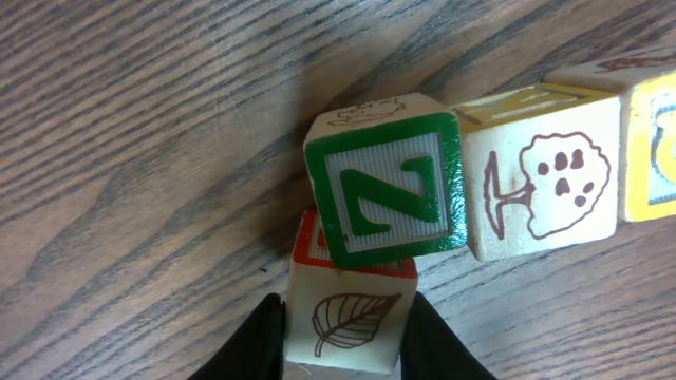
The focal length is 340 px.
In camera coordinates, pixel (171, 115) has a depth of 9.5 cm.
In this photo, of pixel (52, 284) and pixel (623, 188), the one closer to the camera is pixel (623, 188).
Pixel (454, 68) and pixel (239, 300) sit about 9.9 cm from each other.
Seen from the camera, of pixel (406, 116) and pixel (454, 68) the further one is pixel (454, 68).
